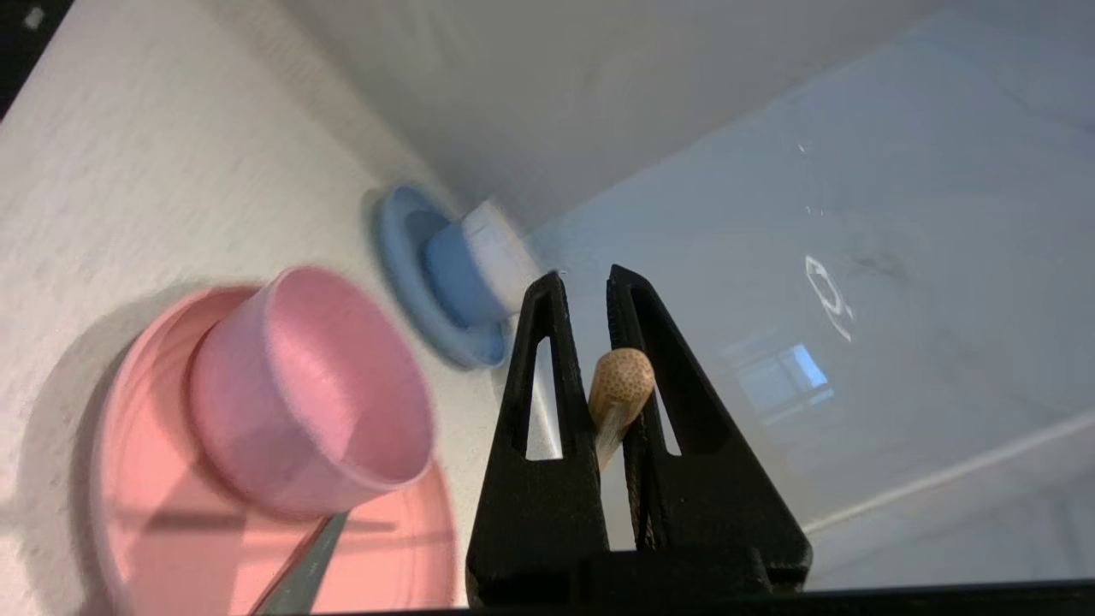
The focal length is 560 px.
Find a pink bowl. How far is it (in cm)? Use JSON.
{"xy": [298, 430], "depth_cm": 19.8}
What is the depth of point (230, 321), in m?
0.222
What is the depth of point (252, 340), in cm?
20.6
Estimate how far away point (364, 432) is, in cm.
27.6
